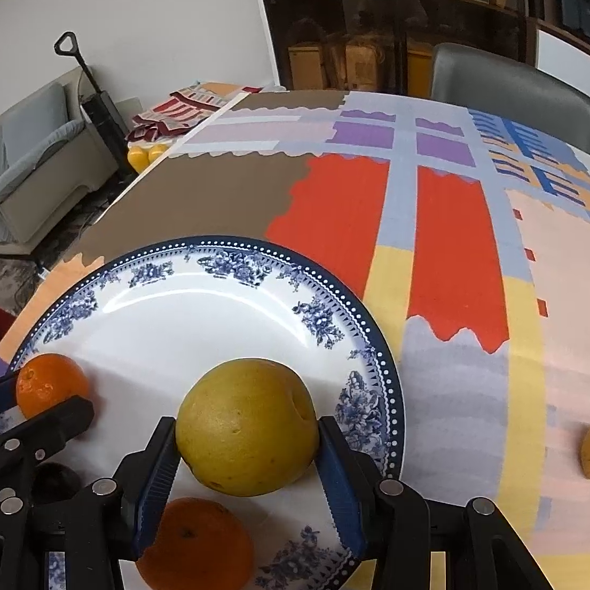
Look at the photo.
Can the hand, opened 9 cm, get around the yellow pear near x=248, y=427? yep
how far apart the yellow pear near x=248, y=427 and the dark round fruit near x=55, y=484 roughly 9.7 cm
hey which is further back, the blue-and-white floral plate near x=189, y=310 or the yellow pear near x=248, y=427 the blue-and-white floral plate
